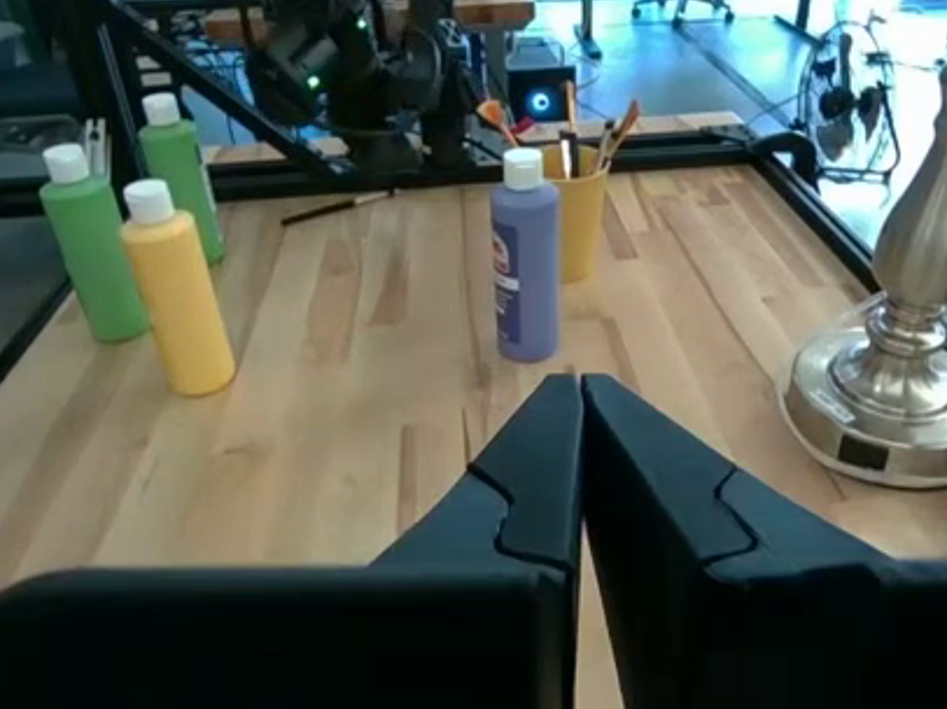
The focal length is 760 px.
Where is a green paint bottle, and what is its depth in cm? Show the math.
Pixel: (75, 194)
Opposite edges: (58, 148), (128, 336)
Apparent size = sqrt((128 - 58)**2 + (336 - 148)**2) = 201 px
Actual size ~ 16.1 cm
Depth = focal length * actual size / apparent size = 760 * 16.1 / 201 = 60.9 cm
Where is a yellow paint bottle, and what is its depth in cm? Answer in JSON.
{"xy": [159, 234], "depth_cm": 50.1}
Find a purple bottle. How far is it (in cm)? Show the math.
Pixel: (528, 199)
Opposite edges: (495, 255), (558, 255)
Apparent size = 558 - 495 = 63 px
Actual size ~ 4.6 cm
Depth = focal length * actual size / apparent size = 760 * 4.6 / 63 = 55.5 cm
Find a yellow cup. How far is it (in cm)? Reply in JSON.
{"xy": [584, 192], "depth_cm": 64.1}
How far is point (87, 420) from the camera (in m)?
0.550
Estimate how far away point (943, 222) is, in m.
0.422
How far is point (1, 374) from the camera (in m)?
0.601
